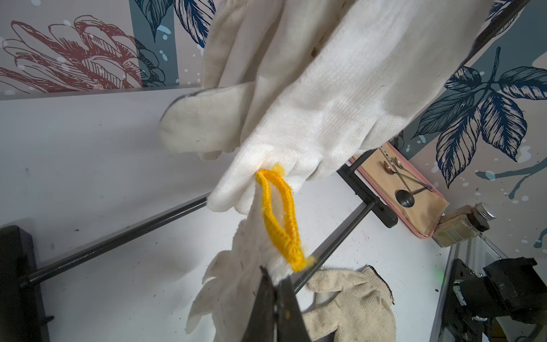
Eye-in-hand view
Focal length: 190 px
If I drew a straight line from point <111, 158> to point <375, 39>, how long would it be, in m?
Somewhere around 0.395 meters.
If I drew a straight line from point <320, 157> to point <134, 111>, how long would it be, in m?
Somewhere around 0.418 meters.
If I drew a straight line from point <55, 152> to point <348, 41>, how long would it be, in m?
Somewhere around 0.422 meters.
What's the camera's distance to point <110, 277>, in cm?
About 23.4 centimeters from the camera.
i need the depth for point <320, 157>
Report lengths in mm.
The depth is 143 millimeters.
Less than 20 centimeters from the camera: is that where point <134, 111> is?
no
